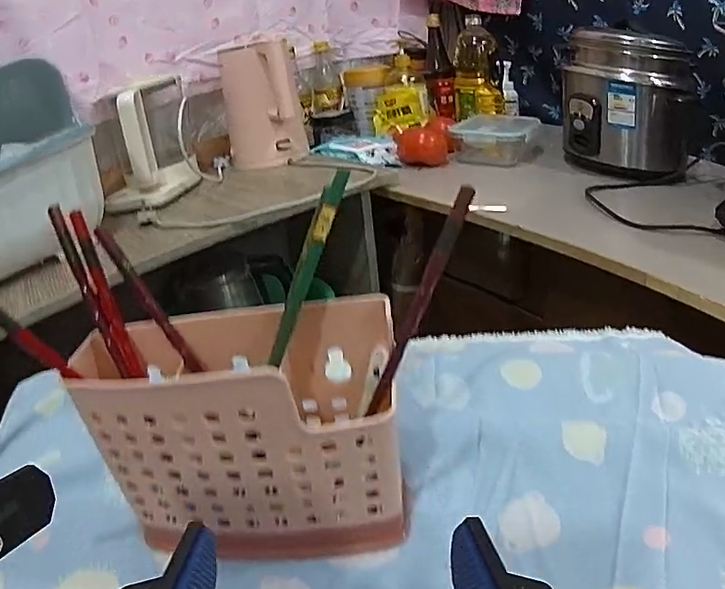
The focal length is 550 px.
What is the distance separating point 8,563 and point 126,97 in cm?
70.8

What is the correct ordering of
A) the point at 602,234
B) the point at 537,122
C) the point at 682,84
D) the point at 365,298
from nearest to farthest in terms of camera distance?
the point at 365,298 < the point at 602,234 < the point at 682,84 < the point at 537,122

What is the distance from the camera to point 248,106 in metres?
0.959

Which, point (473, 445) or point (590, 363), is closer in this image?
point (473, 445)

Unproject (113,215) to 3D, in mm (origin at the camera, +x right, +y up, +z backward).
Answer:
(-424, 150, -883)

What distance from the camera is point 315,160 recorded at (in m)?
1.012

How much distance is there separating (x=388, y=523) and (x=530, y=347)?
23.6 cm

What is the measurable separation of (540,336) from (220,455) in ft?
1.150

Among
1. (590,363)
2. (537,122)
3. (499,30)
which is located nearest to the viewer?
(590,363)

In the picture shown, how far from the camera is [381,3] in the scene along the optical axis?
1.217 meters

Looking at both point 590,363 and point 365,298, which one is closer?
point 365,298

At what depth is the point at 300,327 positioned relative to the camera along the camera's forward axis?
12.43 inches

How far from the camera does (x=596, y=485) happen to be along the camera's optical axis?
0.334 meters

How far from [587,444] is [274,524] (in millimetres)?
225

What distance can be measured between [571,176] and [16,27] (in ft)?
3.253

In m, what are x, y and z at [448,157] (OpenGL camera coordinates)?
(0.162, 0.262, -1.012)

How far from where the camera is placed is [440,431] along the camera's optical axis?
39.5 cm

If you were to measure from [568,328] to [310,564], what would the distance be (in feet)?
2.063

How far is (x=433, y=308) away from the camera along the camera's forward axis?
1.111 meters

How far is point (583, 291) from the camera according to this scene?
75.6 cm

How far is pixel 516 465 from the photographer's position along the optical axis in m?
0.362

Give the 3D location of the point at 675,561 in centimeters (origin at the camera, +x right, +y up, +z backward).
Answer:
(19.9, -15.5, -27.2)
